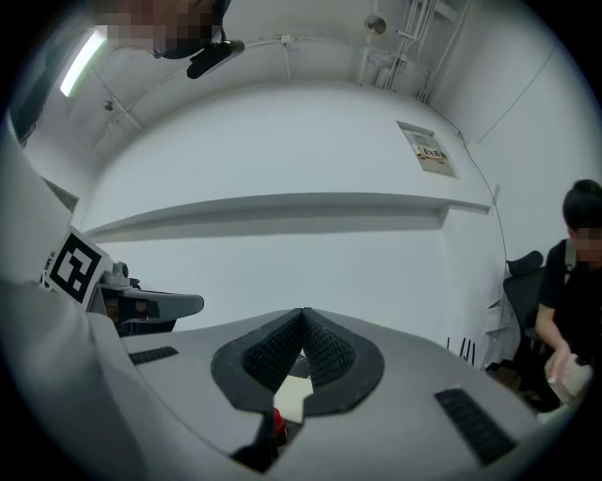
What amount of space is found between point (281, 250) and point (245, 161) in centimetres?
56.3

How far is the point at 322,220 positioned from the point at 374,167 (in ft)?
1.427

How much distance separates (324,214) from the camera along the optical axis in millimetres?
820

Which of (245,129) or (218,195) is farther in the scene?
(245,129)

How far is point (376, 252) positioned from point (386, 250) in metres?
0.065

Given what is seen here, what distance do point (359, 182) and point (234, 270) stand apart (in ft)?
2.707

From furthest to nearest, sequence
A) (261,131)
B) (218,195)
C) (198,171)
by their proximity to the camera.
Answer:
(261,131)
(198,171)
(218,195)

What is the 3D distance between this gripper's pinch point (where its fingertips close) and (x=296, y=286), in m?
0.643

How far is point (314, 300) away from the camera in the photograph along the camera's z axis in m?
0.702

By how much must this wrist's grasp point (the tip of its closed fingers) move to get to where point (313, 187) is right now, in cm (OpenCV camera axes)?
(6.6, -31.0, 56.9)

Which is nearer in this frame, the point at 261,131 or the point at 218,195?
the point at 218,195

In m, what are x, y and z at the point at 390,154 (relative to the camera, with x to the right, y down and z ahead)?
(0.568, -0.543, 0.742)

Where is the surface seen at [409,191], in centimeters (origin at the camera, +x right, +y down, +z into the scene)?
(61.1, -27.4, 67.0)

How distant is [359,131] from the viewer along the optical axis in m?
0.796

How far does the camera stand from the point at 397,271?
2.396 ft

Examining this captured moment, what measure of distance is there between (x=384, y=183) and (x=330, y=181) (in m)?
0.302

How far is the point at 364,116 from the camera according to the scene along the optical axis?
0.853m

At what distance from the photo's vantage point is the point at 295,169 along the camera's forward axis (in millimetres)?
706

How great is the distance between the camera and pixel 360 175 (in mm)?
694

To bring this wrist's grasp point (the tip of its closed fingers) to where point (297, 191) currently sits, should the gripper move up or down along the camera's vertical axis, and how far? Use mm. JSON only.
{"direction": "up", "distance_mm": 288}

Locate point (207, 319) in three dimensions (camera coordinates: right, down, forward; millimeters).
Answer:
(-545, 466, 668)

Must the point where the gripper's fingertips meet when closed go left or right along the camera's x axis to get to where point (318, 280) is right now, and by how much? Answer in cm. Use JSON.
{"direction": "right", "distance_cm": 9.4}

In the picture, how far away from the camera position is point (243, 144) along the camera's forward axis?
2.547 feet

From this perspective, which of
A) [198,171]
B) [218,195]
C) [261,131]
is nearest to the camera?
[218,195]

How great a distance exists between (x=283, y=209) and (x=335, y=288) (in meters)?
0.538

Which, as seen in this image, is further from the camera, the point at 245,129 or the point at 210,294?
the point at 245,129

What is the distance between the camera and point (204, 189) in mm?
695
